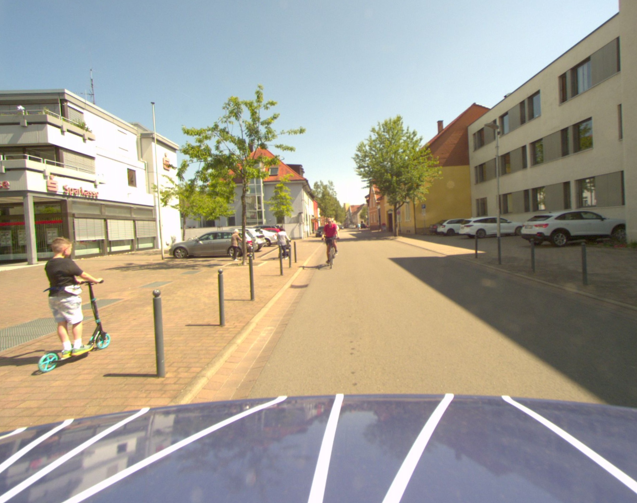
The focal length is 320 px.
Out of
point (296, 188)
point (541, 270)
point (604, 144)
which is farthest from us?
point (296, 188)

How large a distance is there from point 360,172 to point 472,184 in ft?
38.0

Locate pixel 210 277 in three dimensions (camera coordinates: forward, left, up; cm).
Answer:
(1178, 376, -88)

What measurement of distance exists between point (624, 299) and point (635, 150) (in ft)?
32.3

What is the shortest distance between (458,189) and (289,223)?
19112mm

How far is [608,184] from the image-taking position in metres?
15.7

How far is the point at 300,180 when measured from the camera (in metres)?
39.9

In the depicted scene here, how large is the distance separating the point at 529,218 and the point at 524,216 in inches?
24.8

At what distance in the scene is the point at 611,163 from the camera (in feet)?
50.3

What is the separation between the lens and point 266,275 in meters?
11.7

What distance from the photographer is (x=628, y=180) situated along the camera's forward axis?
1187 cm

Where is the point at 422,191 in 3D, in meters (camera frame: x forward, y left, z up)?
(30.04, -10.01, 5.69)

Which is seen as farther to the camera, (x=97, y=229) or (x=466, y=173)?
(x=466, y=173)

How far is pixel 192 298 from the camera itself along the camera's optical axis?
323 inches

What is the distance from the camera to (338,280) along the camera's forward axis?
1002 cm

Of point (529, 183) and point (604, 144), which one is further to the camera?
point (529, 183)

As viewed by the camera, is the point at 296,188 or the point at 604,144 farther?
the point at 296,188

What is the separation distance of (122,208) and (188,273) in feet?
44.3

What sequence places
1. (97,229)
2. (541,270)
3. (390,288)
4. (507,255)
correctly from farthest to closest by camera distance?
(97,229), (507,255), (541,270), (390,288)

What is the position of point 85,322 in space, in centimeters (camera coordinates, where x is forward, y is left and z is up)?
(425, 284, -86)

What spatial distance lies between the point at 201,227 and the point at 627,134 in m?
44.2

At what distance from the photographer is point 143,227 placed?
25.3 metres

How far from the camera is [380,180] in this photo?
99.3 feet
